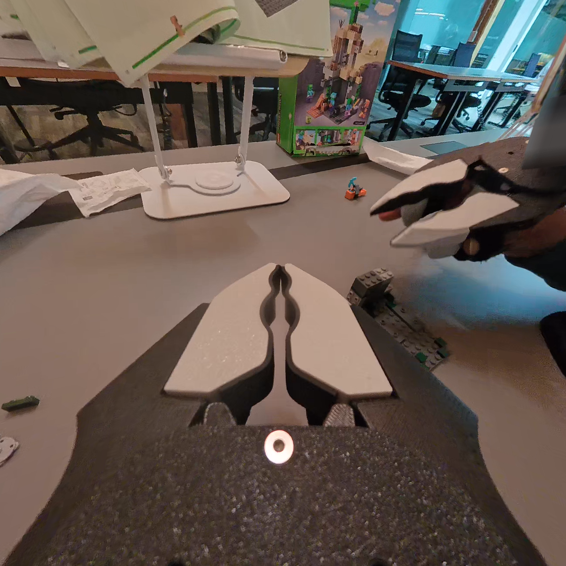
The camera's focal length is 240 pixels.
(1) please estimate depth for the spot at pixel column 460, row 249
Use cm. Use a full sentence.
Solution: The spot at pixel column 460, row 249 sits 22.9 cm from the camera.
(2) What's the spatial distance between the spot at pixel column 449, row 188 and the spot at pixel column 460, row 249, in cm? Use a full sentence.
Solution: Measured in 3D, the distance from the spot at pixel column 449, row 188 to the spot at pixel column 460, row 249 is 5.8 cm.
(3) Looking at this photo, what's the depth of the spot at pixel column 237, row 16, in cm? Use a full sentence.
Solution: The spot at pixel column 237, row 16 has a depth from the camera of 23.0 cm.
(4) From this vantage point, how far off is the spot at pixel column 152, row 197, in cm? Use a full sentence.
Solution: In camera coordinates, the spot at pixel column 152, row 197 has a depth of 35.6 cm.
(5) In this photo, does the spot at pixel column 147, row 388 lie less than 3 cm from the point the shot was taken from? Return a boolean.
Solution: False
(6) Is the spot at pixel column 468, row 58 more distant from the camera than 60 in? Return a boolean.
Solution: True
